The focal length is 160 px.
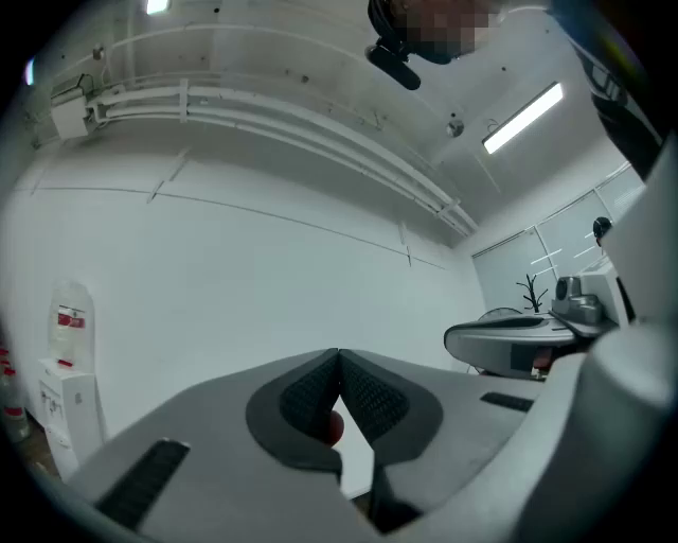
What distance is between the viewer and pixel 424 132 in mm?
1800

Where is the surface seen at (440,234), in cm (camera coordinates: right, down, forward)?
(184.8, -66.2, 256.8)

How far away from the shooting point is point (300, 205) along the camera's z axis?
139.1 cm

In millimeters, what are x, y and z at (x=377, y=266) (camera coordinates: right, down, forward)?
(380, -46, 1498)

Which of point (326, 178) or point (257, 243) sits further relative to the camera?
point (326, 178)

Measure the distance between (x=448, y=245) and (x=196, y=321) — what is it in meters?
3.455

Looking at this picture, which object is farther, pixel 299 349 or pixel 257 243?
pixel 257 243

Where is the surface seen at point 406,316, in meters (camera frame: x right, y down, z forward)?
(0.652, 0.430, 1.427)

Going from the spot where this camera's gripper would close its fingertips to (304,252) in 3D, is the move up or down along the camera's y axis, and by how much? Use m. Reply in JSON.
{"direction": "up", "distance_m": 0.195}

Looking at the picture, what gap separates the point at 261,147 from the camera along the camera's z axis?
4.832 ft

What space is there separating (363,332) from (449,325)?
1.342 meters

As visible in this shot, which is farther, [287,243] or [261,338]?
[287,243]

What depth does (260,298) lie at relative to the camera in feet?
3.070

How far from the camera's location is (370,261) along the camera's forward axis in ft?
4.858

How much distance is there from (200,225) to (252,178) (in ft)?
2.237

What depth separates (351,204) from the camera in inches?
68.45

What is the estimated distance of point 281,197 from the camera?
1.332 m

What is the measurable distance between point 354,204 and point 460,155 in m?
2.263

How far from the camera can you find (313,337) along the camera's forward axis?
988 millimetres

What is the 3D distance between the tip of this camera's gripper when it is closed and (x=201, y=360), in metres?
1.024

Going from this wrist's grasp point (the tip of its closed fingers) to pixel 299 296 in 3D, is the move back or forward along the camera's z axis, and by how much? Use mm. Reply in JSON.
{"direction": "forward", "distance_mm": 947}

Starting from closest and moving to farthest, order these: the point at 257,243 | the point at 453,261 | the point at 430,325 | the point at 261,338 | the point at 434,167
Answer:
1. the point at 261,338
2. the point at 257,243
3. the point at 430,325
4. the point at 434,167
5. the point at 453,261

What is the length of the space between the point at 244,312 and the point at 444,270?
2498 millimetres

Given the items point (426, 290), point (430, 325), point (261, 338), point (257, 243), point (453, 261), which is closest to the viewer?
point (261, 338)

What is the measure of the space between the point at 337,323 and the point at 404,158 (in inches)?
87.54

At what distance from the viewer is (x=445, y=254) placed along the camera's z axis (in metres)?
2.378

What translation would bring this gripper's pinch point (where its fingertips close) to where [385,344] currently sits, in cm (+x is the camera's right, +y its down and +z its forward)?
(37.6, 53.6, 109.5)
